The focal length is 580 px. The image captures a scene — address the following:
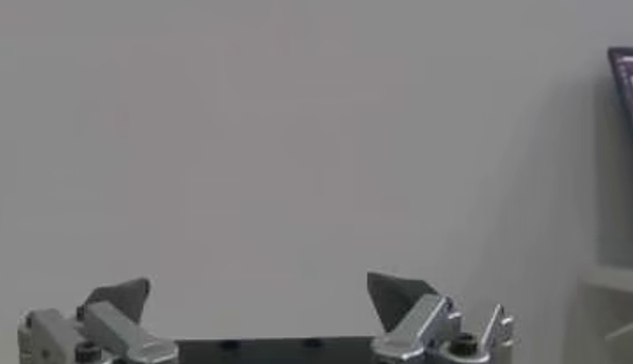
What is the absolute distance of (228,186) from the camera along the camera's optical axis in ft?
1.97

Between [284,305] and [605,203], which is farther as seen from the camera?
[605,203]

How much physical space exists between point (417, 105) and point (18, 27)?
0.43 meters

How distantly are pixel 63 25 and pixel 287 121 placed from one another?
0.26m

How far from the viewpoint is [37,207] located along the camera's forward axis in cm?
55.9

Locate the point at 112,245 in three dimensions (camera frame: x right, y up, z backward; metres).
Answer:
(-0.210, -0.066, -0.574)

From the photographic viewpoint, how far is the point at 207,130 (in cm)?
59.6

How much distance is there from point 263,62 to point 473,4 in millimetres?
249

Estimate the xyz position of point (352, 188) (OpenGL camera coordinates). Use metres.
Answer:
(0.036, -0.006, -0.631)

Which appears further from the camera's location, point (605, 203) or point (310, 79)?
point (605, 203)

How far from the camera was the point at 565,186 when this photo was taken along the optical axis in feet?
2.25

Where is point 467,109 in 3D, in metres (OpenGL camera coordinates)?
(0.165, 0.081, -0.662)

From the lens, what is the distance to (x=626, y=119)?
664 millimetres

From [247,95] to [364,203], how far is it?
0.17 metres

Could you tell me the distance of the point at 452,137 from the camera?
65.7 centimetres

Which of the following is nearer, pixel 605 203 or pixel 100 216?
pixel 100 216

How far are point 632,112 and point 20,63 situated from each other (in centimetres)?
65.1

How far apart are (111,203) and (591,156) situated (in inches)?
21.18

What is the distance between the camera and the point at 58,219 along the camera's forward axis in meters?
0.56

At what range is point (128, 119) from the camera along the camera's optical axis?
0.58 meters

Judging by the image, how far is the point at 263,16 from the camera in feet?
2.01
